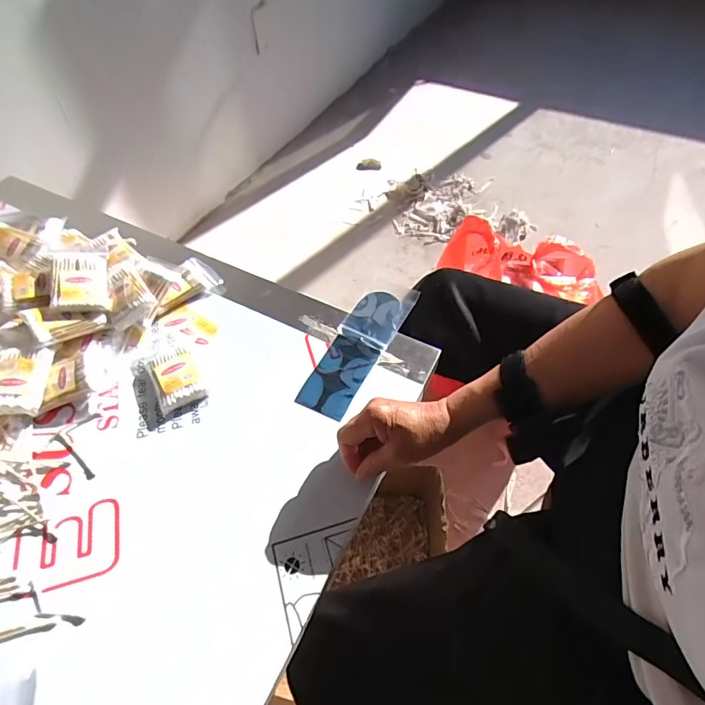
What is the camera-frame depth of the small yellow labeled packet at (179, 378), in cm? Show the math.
Edges: (161, 352), (181, 409)
Actual size across the view ≈ 7.0 cm
Size in the image = sqrt((181 - 161)^2 + (409 - 352)^2) = 60 px
Focal length ≈ 440 px
Depth = focal length * actual size / size in the image = 440 * 7.0 / 60 = 51.3 cm
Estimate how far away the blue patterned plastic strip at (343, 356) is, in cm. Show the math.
Edges: (390, 293), (315, 412)
Actual size across the view ≈ 17.4 cm
Size in the image = sqrt((390 - 315)^2 + (412 - 293)^2) = 141 px
Depth = focal length * actual size / size in the image = 440 * 17.4 / 141 = 54.3 cm
